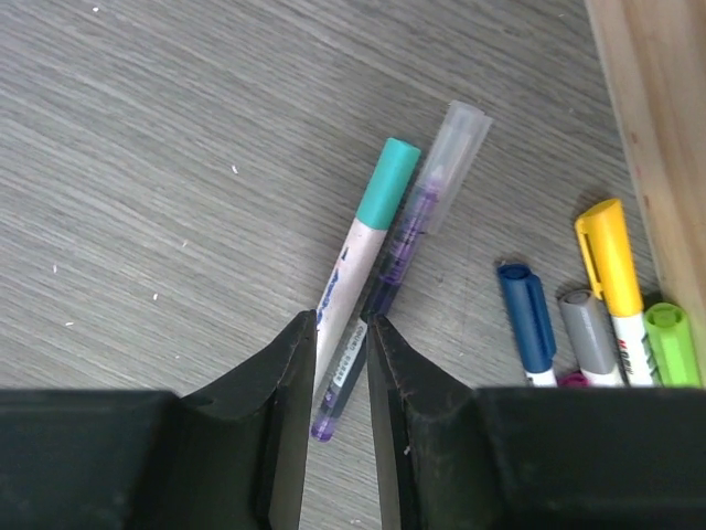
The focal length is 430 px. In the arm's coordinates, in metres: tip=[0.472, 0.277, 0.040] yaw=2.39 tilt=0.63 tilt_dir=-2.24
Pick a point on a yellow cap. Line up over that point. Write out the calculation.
Yellow cap: at (601, 231)
Spot straight below the gripper: (343, 310)
Gap right in the image ≈ 0.087 m
Gap up in the image ≈ 0.031 m
Image right, in the arm's axes = (cos(yaw), sin(yaw)) = (cos(2.39), sin(2.39)) = (-0.731, 0.683)
Image up, in the arm's axes = (-sin(yaw), cos(yaw)) = (-0.683, -0.731)
Move = gap right × image right + gap up × image up = 0.087 × (-0.731, 0.683) + 0.031 × (-0.683, -0.731) = (-0.085, 0.037) m
Target = tip + move = (0.472, 0.277) + (-0.085, 0.037) = (0.387, 0.314) m
Distance to move = √((-0.085)² + 0.037²) = 0.093 m
Already lined up (within 0.02 m)? 0.093 ≥ 0.02, so no
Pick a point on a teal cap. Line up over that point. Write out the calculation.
Teal cap: at (398, 159)
Spot straight below the gripper: (343, 310)
Gap right in the image ≈ 0.019 m
Gap up in the image ≈ 0.055 m
Image right, in the arm's axes = (cos(yaw), sin(yaw)) = (cos(2.39), sin(2.39)) = (-0.731, 0.683)
Image up, in the arm's axes = (-sin(yaw), cos(yaw)) = (-0.683, -0.731)
Move = gap right × image right + gap up × image up = 0.019 × (-0.731, 0.683) + 0.055 × (-0.683, -0.731) = (-0.051, -0.027) m
Target = tip + move = (0.472, 0.277) + (-0.051, -0.027) = (0.421, 0.250) m
Distance to move = √((-0.051)² + (-0.027)²) = 0.058 m
Already lined up (within 0.02 m)? 0.058 ≥ 0.02, so no
